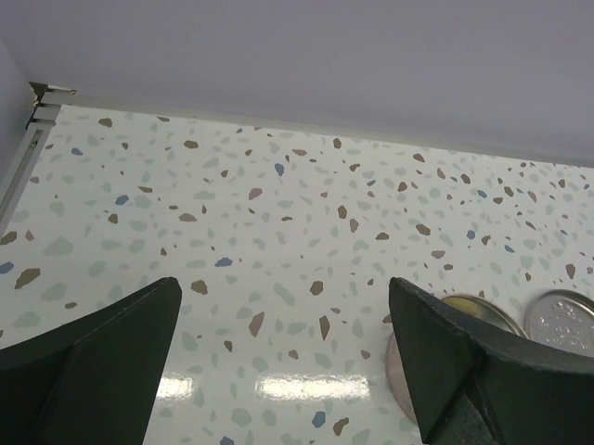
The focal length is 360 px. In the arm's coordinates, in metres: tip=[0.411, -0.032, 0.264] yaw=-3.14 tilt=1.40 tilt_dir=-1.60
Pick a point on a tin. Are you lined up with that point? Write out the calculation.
Tin: pixel (483, 311)
Spot straight below the gripper: (251, 379)
Offset right in the image ≈ 0.242 m
Offset up in the image ≈ 0.068 m
Image right, in the arm's axes = (cos(yaw), sin(yaw)) = (cos(-3.14), sin(-3.14)) = (-1.000, -0.002)
Image up, in the arm's axes = (-sin(yaw), cos(yaw)) = (0.002, -1.000)
Move = offset right * image right + offset up * image up = 0.242 * (-1.000, -0.002) + 0.068 * (0.002, -1.000) = (-0.242, -0.068) m
Goal = tip + move = (0.411, -0.032) + (-0.242, -0.068) = (0.169, -0.100) m
Distance to move = sqrt((-0.242)^2 + (-0.068)^2) = 0.251 m
Lined up (within 0.02 m)? 0.251 >= 0.02, so no
